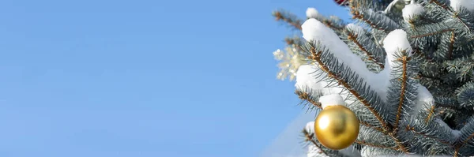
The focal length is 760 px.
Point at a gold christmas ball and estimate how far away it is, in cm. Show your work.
Pixel: (336, 127)
Edges: (316, 117), (356, 137)
Apparent span = √((356 − 316)² + (137 − 117)²) = 45 px
True span ≈ 6.5 cm
Depth = focal length × true span ÷ apparent span = 760 × 6.5 ÷ 45 = 109.8 cm
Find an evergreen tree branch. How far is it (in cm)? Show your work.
Pixel: (351, 86)
Edges: (309, 42), (407, 151)
Apparent span = √((407 − 309)² + (151 − 42)²) = 147 px
True span ≈ 21.4 cm
Depth = focal length × true span ÷ apparent span = 760 × 21.4 ÷ 147 = 110.6 cm
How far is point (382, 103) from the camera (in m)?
1.17
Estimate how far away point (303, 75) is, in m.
1.24
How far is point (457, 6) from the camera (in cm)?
127.9
